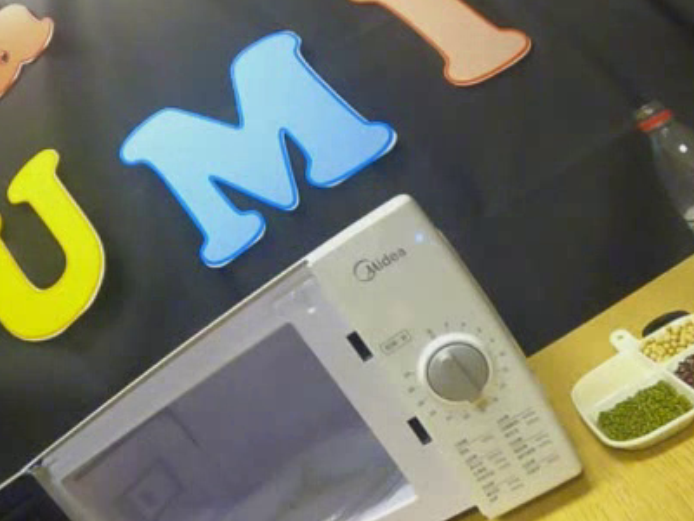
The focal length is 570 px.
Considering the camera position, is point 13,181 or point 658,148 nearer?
point 658,148

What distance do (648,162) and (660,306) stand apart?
0.292 m

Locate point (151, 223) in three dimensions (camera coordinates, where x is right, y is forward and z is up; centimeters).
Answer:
(-28.8, 82.8, 7.6)

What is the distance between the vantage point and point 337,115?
798mm

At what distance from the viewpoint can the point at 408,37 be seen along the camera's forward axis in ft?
2.610

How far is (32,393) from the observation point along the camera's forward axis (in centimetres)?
84.0

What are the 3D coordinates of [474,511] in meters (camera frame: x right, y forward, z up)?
(0.097, 0.364, -0.200)

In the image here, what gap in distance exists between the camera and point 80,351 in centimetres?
83.4

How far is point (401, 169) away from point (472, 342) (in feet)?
1.644

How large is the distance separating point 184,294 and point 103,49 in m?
0.530

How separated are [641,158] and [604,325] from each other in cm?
31.1

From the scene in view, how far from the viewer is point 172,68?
84.5 cm

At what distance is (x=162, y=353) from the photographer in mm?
815

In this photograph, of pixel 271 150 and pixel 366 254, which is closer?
pixel 366 254

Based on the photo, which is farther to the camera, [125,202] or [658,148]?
[125,202]

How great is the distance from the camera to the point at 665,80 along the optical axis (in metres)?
0.722

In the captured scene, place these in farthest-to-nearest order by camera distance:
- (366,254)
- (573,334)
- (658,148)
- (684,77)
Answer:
(684,77) > (573,334) > (658,148) > (366,254)

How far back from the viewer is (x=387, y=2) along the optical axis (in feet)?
2.645

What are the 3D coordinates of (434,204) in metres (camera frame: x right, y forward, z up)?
(0.118, 0.769, 0.092)

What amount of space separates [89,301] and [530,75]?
770 mm

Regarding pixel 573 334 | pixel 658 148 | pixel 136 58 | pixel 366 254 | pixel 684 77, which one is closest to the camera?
pixel 366 254

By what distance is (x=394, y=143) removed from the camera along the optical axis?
784 mm

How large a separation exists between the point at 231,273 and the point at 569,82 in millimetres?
590
